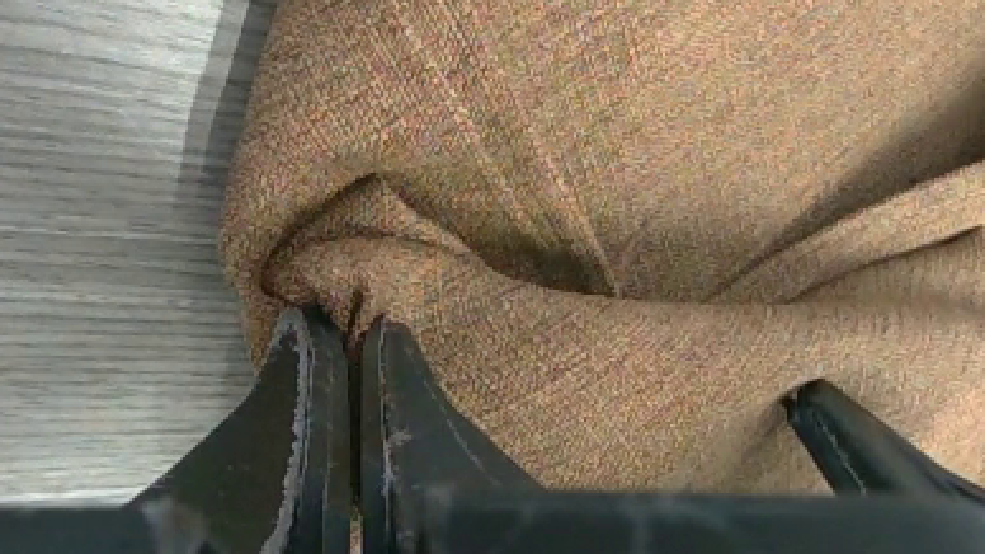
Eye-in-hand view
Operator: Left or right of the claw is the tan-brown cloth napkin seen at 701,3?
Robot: right
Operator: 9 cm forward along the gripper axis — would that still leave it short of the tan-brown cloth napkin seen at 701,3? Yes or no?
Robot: no
